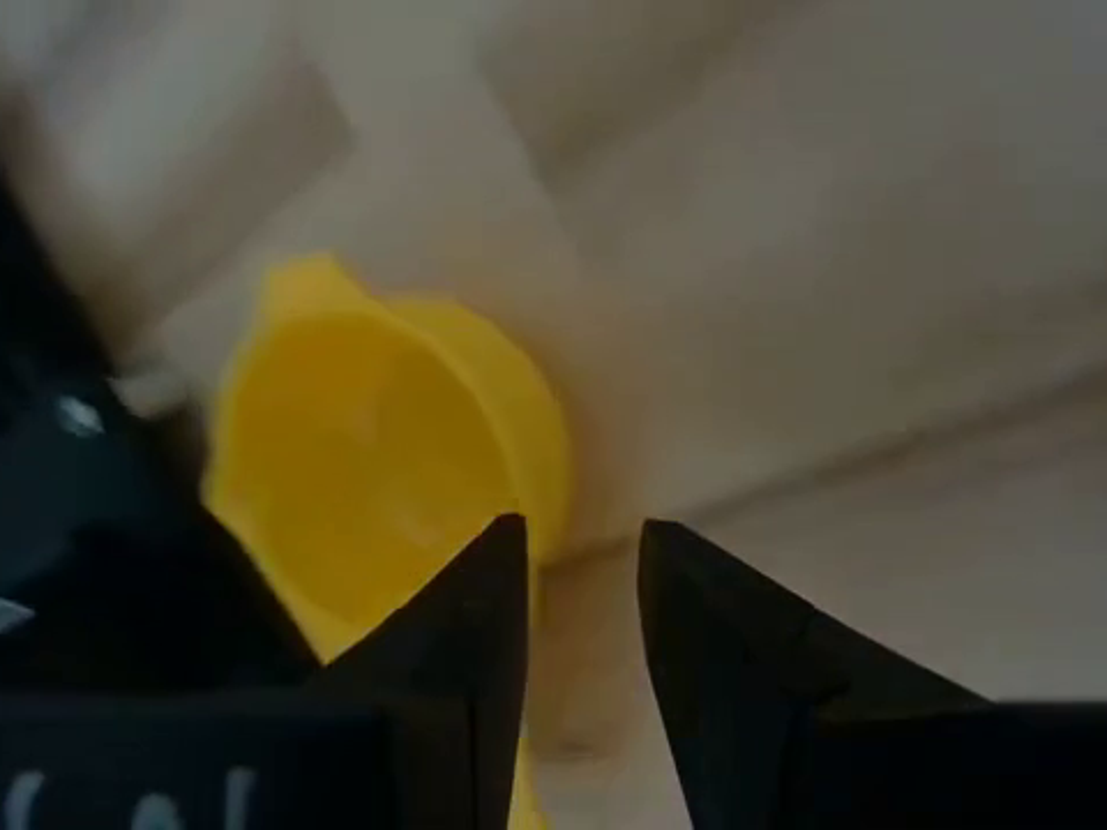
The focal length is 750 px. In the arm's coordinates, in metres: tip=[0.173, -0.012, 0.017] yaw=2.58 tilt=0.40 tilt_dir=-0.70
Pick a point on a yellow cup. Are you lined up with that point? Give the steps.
Yellow cup: pixel (377, 439)
Going straight down, the gripper lands at: (655, 467)
Gap right in the picture ≈ -0.056 m
Gap up in the picture ≈ 0.003 m
Picture right, in the arm's axes = (cos(yaw), sin(yaw)) = (cos(2.58), sin(2.58)) = (-0.846, 0.533)
Picture up, in the arm's axes = (-sin(yaw), cos(yaw)) = (-0.533, -0.846)
Move = gap right * picture right + gap up * picture up = -0.056 * (-0.846, 0.533) + 0.003 * (-0.533, -0.846) = (0.046, -0.032) m
New position = tip + move = (0.173, -0.012) + (0.046, -0.032) = (0.219, -0.044) m
Length of the move = sqrt(0.046^2 + (-0.032)^2) = 0.056 m
Lined up (within 0.02 m)? 0.056 >= 0.02, so no
